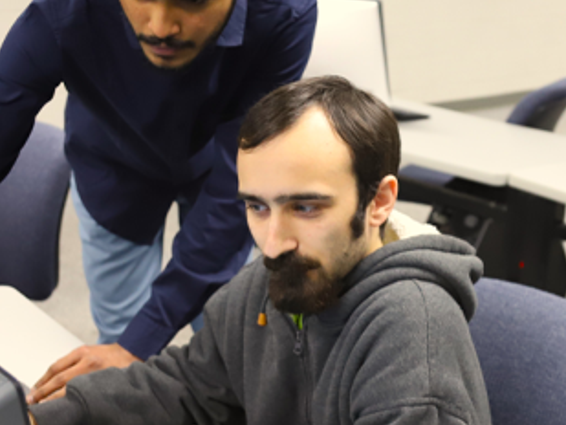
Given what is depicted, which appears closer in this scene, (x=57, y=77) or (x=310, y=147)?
(x=310, y=147)

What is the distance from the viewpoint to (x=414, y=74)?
228 inches

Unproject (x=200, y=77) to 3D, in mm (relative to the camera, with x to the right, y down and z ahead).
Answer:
(-121, -198, 1443)

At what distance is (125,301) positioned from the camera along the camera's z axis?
191 centimetres

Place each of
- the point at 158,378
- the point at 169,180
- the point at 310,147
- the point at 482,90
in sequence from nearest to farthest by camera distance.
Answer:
the point at 310,147 → the point at 158,378 → the point at 169,180 → the point at 482,90

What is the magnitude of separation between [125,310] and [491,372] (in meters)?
0.94

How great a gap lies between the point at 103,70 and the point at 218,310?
18.8 inches

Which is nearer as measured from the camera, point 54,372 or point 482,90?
point 54,372

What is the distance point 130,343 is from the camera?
4.44 feet

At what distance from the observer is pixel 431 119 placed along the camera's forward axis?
125 inches

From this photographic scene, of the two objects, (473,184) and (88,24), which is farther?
(473,184)

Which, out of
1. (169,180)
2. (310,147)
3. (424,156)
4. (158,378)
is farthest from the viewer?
(424,156)

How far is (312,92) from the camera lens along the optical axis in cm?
98

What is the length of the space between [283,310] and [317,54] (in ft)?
6.03

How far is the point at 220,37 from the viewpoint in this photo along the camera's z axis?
138cm

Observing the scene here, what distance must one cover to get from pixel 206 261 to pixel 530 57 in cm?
539

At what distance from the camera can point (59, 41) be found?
1.36 metres

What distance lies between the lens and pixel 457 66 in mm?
6005

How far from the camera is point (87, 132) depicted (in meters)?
1.75

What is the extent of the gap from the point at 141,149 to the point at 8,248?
581mm

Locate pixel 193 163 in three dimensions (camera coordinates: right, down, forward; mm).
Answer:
(-155, -84, 1689)

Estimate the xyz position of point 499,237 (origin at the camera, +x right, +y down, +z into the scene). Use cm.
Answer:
(60, 7, 270)

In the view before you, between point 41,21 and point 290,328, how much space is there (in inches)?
23.2
